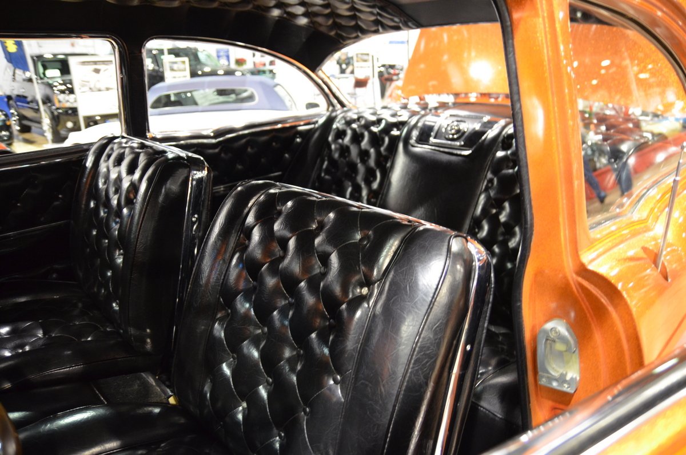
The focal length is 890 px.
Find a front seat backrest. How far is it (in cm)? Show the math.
Location: (139, 233)
Opposite edges: (137, 349), (141, 141)
Size in pixels = sqrt((141 - 137)^2 + (349 - 141)^2) = 208 px
Physical size: about 52.0 cm
Distance = focal length * physical size / size in pixels = 890 * 52.0 / 208 = 222.5 cm
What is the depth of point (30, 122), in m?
2.631
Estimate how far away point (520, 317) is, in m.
1.743
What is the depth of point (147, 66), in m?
2.747
